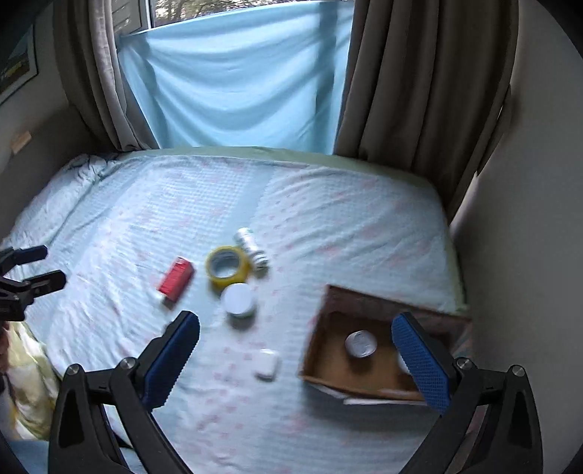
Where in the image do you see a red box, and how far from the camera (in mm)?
(176, 279), 490 mm

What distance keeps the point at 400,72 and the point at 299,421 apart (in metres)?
0.956

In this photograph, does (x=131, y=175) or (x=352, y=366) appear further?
(x=131, y=175)

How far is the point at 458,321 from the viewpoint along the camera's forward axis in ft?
1.132

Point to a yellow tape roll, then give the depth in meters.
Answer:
[227,267], 0.551 meters

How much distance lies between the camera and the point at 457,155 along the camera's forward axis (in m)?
0.641

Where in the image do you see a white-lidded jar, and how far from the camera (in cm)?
[239,299], 45.9 cm

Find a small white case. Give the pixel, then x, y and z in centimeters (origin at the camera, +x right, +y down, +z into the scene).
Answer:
(267,363), at (-4.8, 24.5, 39.6)

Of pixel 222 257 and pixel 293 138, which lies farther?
pixel 293 138

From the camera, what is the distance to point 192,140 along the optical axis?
3.784 ft

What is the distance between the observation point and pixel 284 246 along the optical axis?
57.9cm

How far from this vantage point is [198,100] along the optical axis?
95.3 centimetres

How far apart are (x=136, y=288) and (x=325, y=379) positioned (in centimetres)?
52.2

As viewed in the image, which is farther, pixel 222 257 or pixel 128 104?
pixel 128 104

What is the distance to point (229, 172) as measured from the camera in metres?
0.777

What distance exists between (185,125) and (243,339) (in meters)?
1.171

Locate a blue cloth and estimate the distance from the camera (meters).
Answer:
[238, 76], 0.838 meters

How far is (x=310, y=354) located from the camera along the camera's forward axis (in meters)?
0.354

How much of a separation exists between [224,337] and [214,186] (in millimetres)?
499

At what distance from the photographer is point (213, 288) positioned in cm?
51.6

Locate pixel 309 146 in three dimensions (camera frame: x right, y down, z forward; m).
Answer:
(0.086, -0.447, 1.074)

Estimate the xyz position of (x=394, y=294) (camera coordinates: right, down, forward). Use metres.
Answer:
(0.238, 0.130, 0.481)

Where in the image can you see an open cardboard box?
[331, 363]
